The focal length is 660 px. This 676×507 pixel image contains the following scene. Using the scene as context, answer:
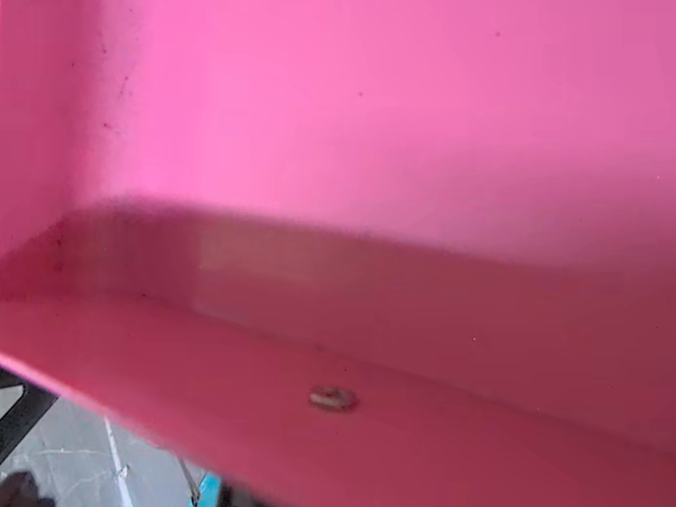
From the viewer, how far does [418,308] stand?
105 mm

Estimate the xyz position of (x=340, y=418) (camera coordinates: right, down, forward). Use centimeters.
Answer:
(0.0, 2.0, 9.4)

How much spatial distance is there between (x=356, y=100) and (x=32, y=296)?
0.08m

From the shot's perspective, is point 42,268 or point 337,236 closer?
point 337,236

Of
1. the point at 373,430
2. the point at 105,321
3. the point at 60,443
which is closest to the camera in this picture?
the point at 373,430

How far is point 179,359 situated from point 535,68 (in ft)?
0.22

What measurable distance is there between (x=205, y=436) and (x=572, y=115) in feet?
0.20

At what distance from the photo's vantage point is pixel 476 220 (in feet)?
0.32

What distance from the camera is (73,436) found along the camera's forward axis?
0.35m

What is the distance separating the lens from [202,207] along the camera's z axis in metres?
0.13

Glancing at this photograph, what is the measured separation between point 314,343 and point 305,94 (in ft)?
0.13

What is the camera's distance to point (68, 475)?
34.6 cm

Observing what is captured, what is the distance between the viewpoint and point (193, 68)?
12.4cm

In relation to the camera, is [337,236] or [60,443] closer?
[337,236]

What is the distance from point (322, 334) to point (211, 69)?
0.05 metres

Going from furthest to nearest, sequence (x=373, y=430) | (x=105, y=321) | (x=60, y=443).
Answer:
1. (x=60, y=443)
2. (x=105, y=321)
3. (x=373, y=430)

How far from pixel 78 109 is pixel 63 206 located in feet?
0.07

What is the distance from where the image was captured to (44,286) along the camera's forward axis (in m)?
0.14

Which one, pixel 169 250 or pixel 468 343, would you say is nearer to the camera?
pixel 468 343

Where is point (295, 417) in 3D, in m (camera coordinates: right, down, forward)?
(-0.006, 0.020, 0.093)

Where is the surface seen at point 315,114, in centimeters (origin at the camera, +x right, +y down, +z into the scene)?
(-0.4, -2.2, 10.9)

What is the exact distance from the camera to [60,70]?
13.3 cm

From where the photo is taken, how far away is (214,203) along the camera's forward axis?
0.12 metres
